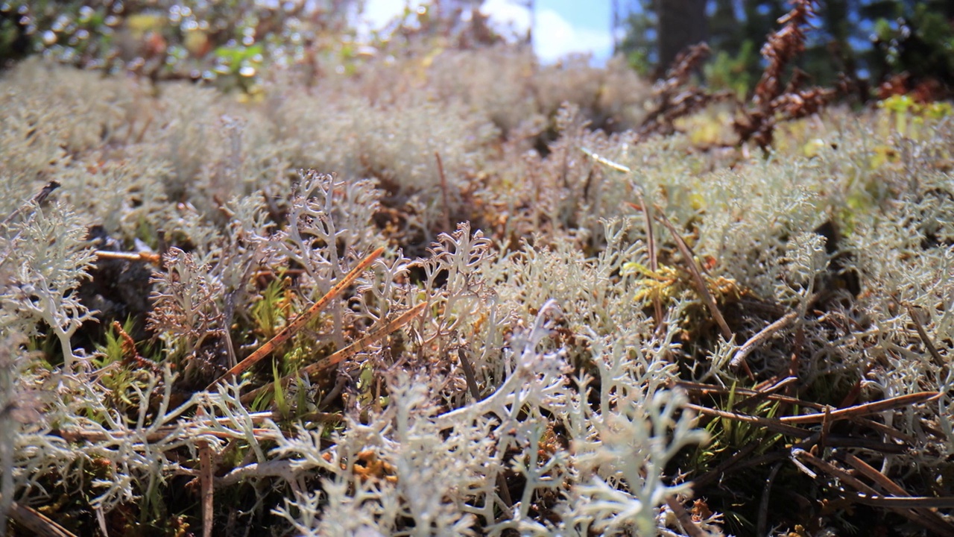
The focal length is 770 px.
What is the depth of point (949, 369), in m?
0.148
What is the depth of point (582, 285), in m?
0.161
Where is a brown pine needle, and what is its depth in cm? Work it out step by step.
Location: (344, 352)
Edge pixels: (241, 401), (426, 306)
Size in pixels = √((426 − 241)² + (401 − 306)²) = 208 px
Real size ≈ 4.1 cm
Distance from the camera = focal length × real size ÷ size in pixels = 770 × 4.1 ÷ 208 = 15.2 cm
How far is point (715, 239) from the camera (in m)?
0.181
